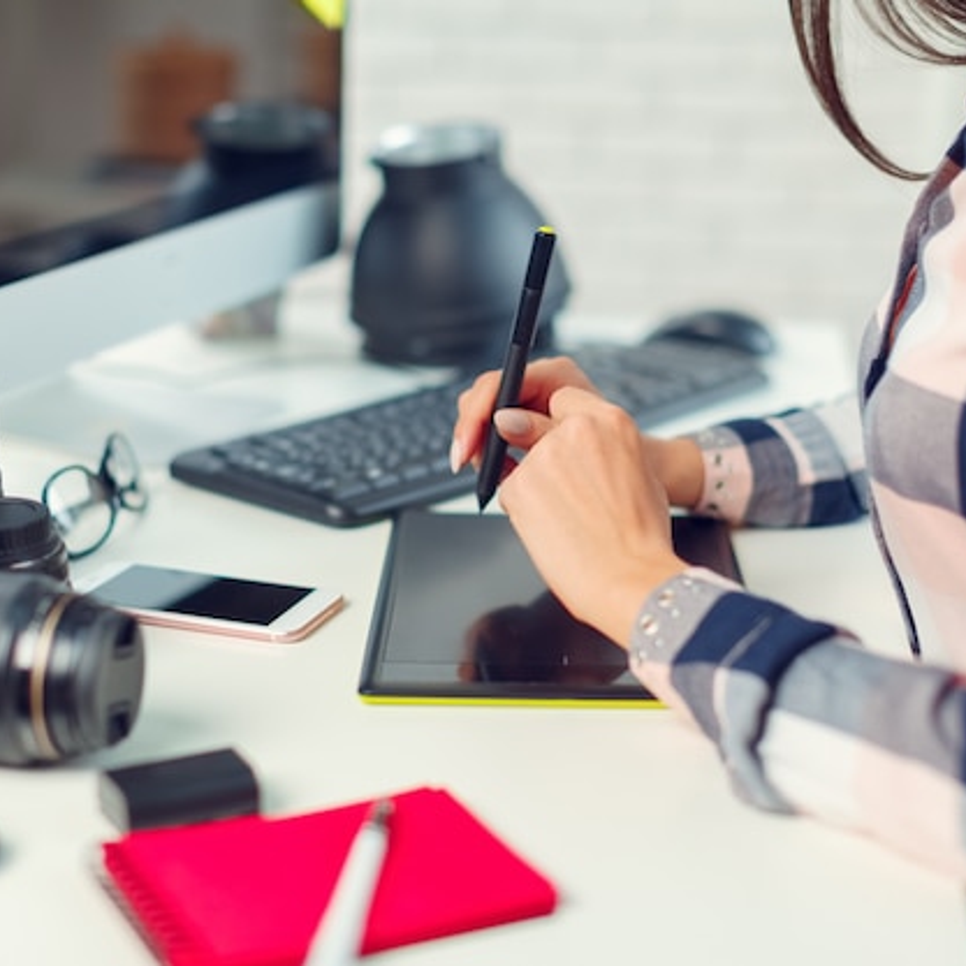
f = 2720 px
1. So how far away from us is the black ceramic vase located at <445, 251> in this picture, in feet? Answer in a sentence.
The depth is 6 feet.
2. Work out how far the graphics tablet located at <494, 617> is from the camera's viewpoint. Use feet. Tell me briefly.
Somewhere near 5 feet.
3. what is distance between the black ceramic vase located at <445, 251> and the smartphone located at <218, 603>
Use feet. Tell me briefly.
approx 2 feet
4. Where along the depth axis is the black keyboard located at <422, 432>, counting from the camera, in feet? Answer in a sentence.
Its depth is about 5 feet.
5. How far is the graphics tablet located at <494, 617> to the black keyboard located at <422, 432>, in feet? Tell me briefly.
Looks like 1 foot.
6. Please tell me the depth of the point at <42, 24> as seen from the camera. Use feet. Tell me briefly.
Roughly 5 feet.
7. How far away does the point at <605, 608> sit from the point where this was shot, in feet? Answer in a sentence.
Its depth is about 4 feet.
